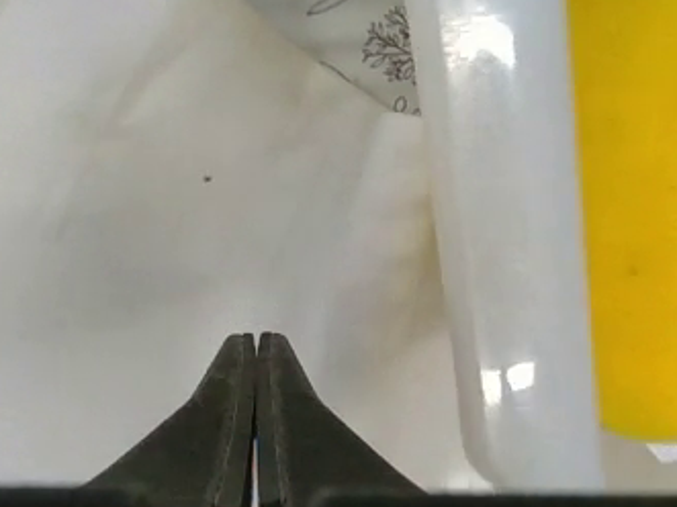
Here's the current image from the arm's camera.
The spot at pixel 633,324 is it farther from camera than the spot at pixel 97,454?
No
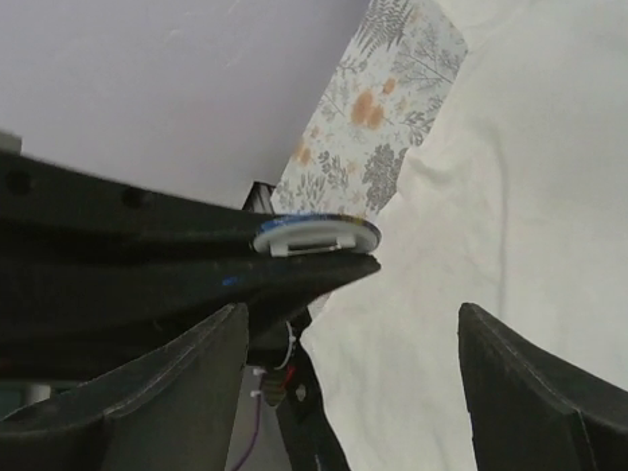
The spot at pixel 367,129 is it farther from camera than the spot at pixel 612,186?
Yes
